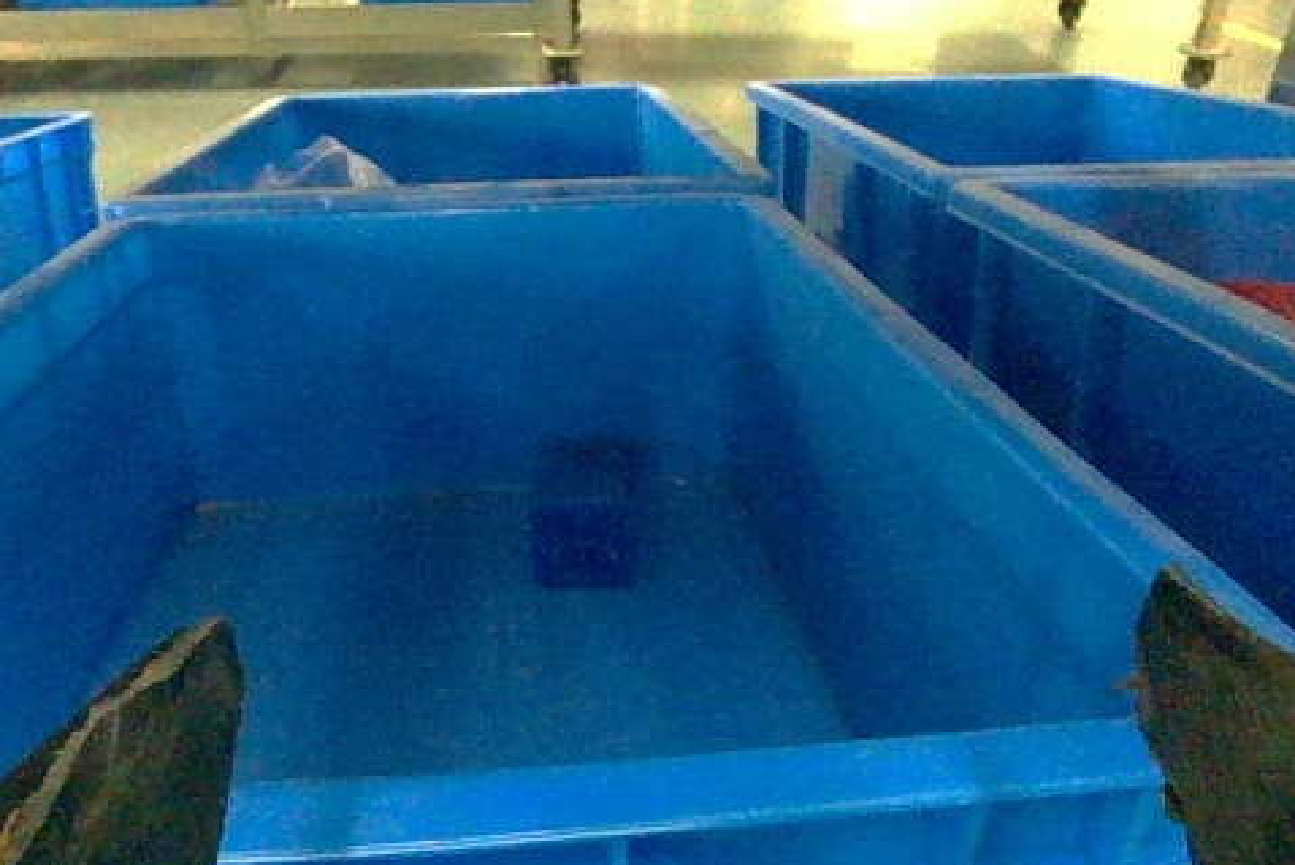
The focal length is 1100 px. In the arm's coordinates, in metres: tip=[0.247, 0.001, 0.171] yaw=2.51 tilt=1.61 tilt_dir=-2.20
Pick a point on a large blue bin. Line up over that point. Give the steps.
Large blue bin: pixel (510, 806)
Spot straight below the gripper: below the image
Gap right in the image ~ -0.018 m
Gap up in the image ~ 0.029 m
Image right, in the arm's axes = (cos(yaw), sin(yaw)) = (cos(2.51), sin(2.51)) = (-0.807, 0.590)
Image up, in the arm's axes = (-sin(yaw), cos(yaw)) = (-0.590, -0.807)
Move = gap right * image right + gap up * image up = -0.018 * (-0.807, 0.590) + 0.029 * (-0.590, -0.807) = (-0.003, -0.034) m
Target = tip + move = (0.247, 0.001) + (-0.003, -0.034) = (0.244, -0.033) m
Distance to move = sqrt((-0.003)**2 + (-0.034)**2) = 0.034 m
Lined up already (within 0.02 m)? 0.034 >= 0.02, so no
